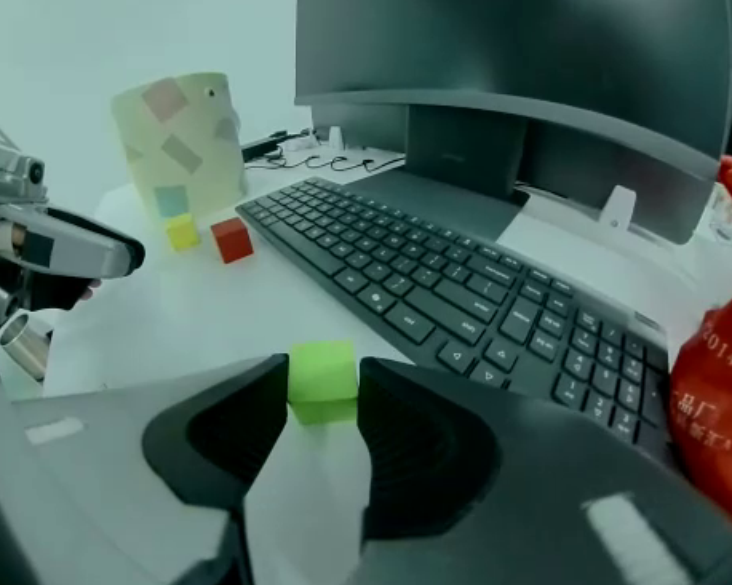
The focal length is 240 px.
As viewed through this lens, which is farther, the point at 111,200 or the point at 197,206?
the point at 111,200

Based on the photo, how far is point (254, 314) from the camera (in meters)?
0.160

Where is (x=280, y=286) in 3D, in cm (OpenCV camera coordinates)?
(-6.6, -0.3, 18.1)

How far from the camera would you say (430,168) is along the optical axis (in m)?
0.323

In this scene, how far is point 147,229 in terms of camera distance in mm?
245

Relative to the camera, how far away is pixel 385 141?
0.437m

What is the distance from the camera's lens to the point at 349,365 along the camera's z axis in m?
0.112

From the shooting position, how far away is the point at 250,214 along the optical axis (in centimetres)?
24.5

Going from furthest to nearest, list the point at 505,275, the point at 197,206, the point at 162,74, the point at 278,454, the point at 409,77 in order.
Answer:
the point at 162,74 > the point at 197,206 > the point at 409,77 > the point at 505,275 > the point at 278,454

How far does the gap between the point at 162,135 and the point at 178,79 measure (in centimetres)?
6.9

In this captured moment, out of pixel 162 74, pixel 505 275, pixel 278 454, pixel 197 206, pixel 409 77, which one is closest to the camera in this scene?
pixel 278 454

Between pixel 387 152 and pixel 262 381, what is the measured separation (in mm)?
524

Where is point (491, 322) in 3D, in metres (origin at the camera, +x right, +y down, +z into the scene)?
(0.075, 0.019, 0.141)

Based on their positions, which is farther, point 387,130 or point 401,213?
point 387,130

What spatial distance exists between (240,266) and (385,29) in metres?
0.307

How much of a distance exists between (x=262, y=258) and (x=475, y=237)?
0.190 meters

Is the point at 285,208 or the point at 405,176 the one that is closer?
the point at 285,208

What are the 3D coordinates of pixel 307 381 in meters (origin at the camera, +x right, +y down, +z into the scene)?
(-0.026, 0.041, 0.109)

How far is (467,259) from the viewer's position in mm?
181

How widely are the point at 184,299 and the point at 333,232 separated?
14.0 centimetres

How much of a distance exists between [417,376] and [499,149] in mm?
294

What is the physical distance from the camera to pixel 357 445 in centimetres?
10.9

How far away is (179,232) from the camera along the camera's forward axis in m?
0.199
